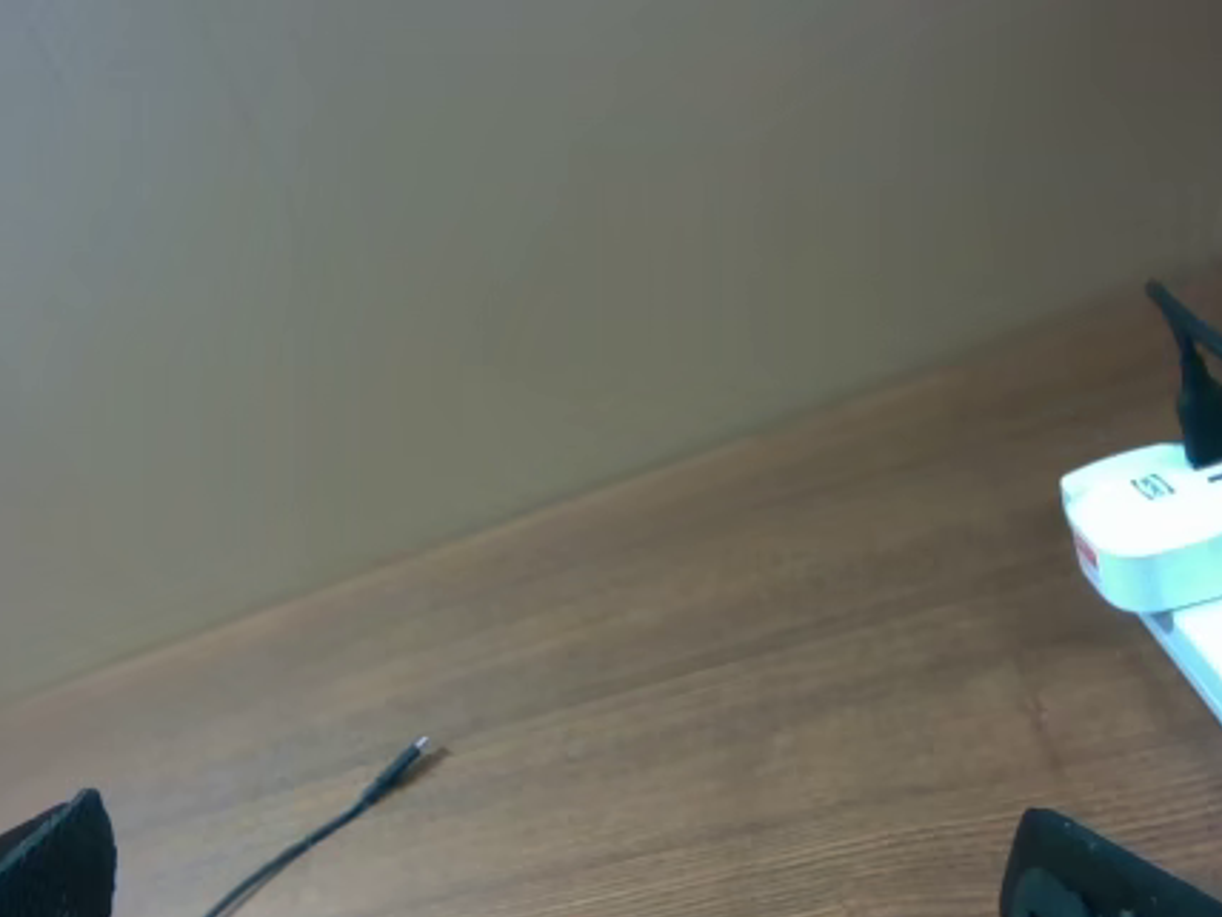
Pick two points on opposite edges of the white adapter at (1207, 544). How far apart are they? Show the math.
Actual span ~ 5.1 cm
Opposite edges: (1183, 449), (1220, 596)
Apparent span = sqrt((1220 - 1183)**2 + (596 - 449)**2) = 152 px
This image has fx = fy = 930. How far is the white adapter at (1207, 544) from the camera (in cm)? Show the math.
Depth = focal length * actual span / apparent span = 930 * 5.1 / 152 = 31.2 cm
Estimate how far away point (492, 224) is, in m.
0.565
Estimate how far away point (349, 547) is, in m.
0.678
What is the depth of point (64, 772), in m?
0.610
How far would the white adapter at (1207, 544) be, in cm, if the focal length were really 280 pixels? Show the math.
Depth = focal length * actual span / apparent span = 280 * 5.1 / 152 = 9.4 cm
